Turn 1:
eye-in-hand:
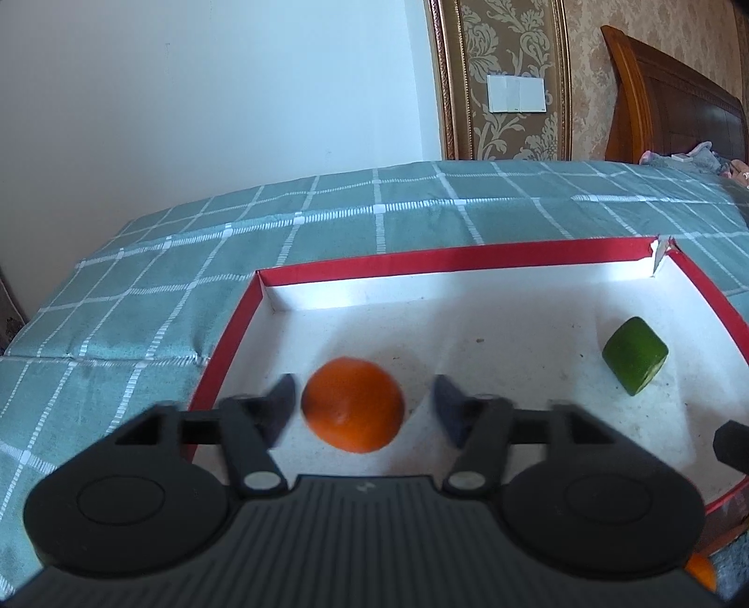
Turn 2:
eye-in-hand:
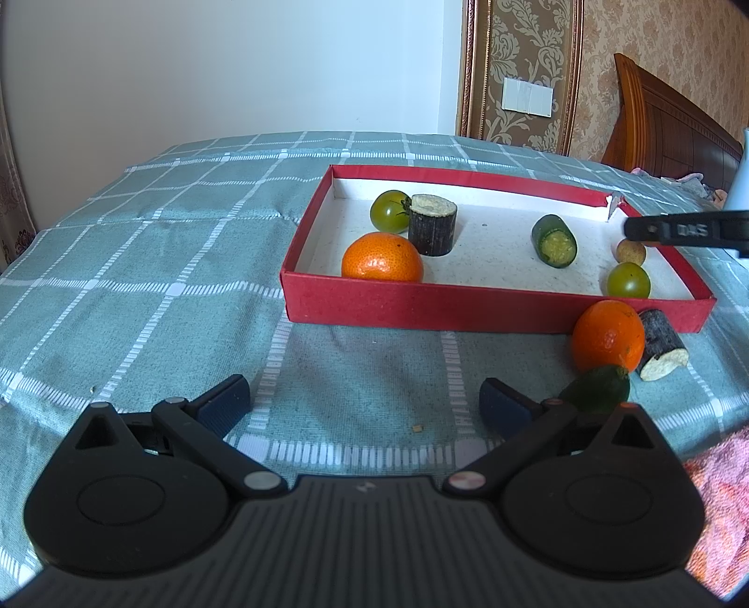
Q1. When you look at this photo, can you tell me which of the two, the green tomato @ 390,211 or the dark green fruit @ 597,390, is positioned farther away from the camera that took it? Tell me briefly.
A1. It's the green tomato.

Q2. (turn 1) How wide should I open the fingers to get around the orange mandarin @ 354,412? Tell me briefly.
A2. 3.9 cm, roughly.

